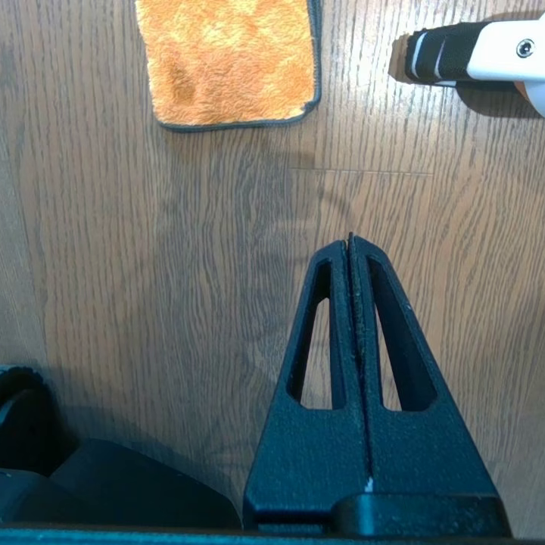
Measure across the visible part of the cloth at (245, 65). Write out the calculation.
Physical span ≈ 14.1 cm
Opposite edges: (147, 65), (319, 65)
Apparent span = 319 - 147 = 172 px
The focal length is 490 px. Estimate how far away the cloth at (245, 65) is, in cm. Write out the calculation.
Depth = focal length × physical span / apparent span = 490 × 14.1 / 172 = 40.2 cm
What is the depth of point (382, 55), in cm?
39.1
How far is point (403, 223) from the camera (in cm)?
44.1
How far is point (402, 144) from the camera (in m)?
0.42
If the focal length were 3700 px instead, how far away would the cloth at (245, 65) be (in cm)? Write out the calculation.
Depth = focal length × physical span / apparent span = 3700 × 14.1 / 172 = 303.3 cm
